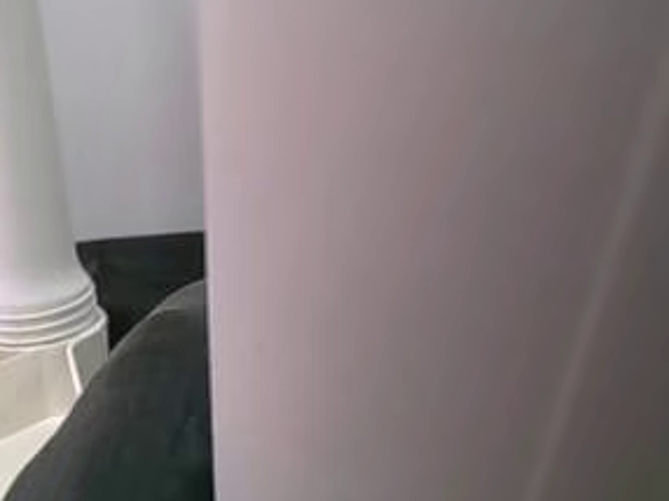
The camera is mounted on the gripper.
### Taking the surface at x=511, y=359 as the closer one, how much farther is the surface at x=61, y=289?
(A) 69.9 cm
(B) 130.4 cm
(C) 37.5 cm
C

### The surface at x=3, y=244 closer than 30 cm to the lens?
(A) Yes
(B) No
B

### Please estimate how far the surface at x=511, y=359 lies from the surface at x=45, y=87.
(A) 78.8 cm
(B) 39.2 cm
B

### Estimate the extra distance from the camera to the surface at x=8, y=111 compared with the surface at x=57, y=476.
(A) 56.1 cm
(B) 34.3 cm
B

### How much is the distance from the surface at x=8, y=111 to the surface at x=658, y=357?
(A) 58.3 cm
(B) 39.2 cm
B

